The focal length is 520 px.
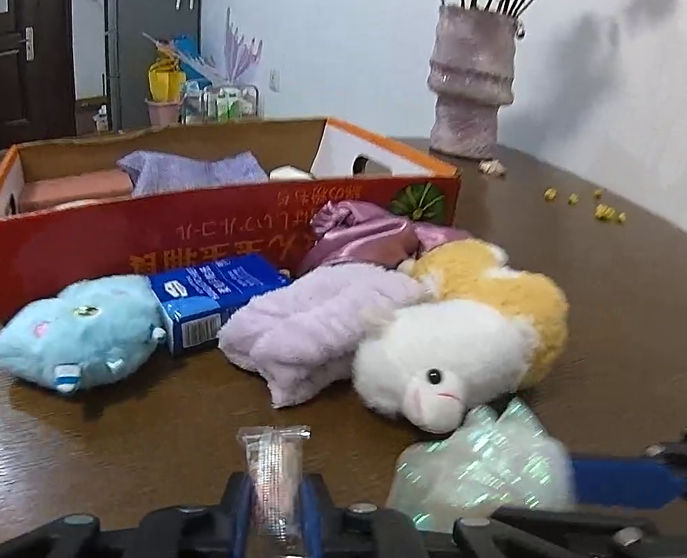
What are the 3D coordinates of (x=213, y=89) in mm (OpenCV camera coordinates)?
(-514, -801, 1994)

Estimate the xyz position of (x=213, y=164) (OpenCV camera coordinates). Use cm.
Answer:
(-12.5, -11.5, 48.9)

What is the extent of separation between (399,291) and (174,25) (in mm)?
3006

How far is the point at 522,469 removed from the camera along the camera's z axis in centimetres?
15.1

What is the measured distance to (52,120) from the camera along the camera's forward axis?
3935 mm

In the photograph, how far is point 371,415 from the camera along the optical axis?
0.23 m

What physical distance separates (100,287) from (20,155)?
10.59 inches

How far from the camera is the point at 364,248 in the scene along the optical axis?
294 mm

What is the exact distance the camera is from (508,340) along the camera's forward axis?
0.22m

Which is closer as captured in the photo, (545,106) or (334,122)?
(334,122)

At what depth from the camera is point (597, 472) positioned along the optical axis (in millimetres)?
154

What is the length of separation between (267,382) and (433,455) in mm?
104

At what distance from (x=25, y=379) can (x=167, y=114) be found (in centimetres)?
260.8

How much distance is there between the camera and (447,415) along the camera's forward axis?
0.20 m

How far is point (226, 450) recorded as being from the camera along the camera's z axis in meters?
0.20

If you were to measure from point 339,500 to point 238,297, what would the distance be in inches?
4.67

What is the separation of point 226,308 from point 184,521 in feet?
0.57

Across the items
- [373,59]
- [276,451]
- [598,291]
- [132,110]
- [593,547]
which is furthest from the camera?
[132,110]

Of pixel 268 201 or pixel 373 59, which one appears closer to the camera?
pixel 268 201

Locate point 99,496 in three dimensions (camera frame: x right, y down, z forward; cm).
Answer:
(-9.2, 8.1, 16.8)

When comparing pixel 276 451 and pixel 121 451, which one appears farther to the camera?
pixel 121 451

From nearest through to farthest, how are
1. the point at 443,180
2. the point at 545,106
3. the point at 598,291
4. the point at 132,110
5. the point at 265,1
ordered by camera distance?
the point at 443,180
the point at 598,291
the point at 545,106
the point at 265,1
the point at 132,110

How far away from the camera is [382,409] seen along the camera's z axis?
0.711 ft
